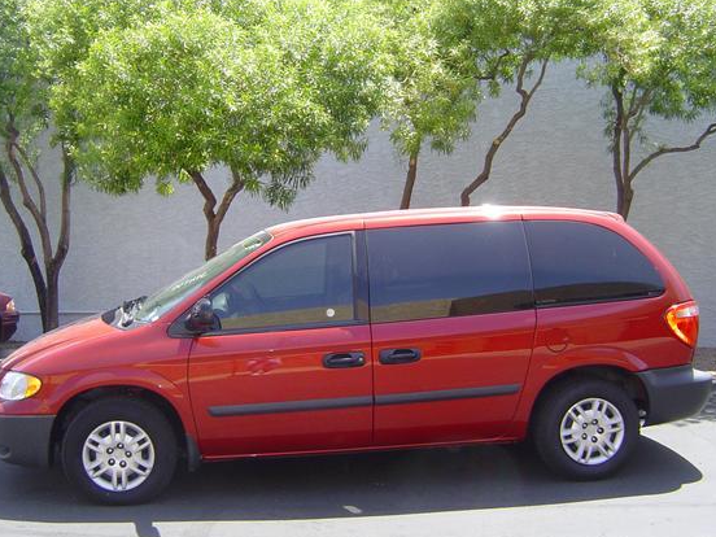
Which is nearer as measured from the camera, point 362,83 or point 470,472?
point 470,472

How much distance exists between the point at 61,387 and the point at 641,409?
3.90m

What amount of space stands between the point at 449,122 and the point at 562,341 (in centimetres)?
363

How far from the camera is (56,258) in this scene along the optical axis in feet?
36.7

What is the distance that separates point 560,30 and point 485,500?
5.21 m

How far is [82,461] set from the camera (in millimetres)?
5190

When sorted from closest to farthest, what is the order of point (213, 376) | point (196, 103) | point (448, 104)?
point (213, 376)
point (196, 103)
point (448, 104)

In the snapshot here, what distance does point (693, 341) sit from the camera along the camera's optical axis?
5781 mm

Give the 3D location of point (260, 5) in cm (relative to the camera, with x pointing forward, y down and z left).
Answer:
(826, -264, 99)

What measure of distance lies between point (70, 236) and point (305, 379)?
27.3 ft

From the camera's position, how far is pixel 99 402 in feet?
17.1

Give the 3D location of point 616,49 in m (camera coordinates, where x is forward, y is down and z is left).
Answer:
(8.54, -2.26, -2.68)

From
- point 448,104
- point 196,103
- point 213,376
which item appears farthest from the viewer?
point 448,104

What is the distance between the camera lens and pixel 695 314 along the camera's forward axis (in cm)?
579

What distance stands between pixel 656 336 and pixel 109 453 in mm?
3709

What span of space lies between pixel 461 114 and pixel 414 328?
3.93m

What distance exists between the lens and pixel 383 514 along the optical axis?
520cm

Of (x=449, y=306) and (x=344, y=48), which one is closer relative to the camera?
(x=449, y=306)

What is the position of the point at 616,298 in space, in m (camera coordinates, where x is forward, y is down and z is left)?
(5.69, 0.21, -1.77)

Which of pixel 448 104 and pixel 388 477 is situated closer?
pixel 388 477

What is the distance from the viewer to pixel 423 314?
214 inches

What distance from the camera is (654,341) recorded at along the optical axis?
5667 millimetres

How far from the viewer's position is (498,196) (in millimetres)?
11668
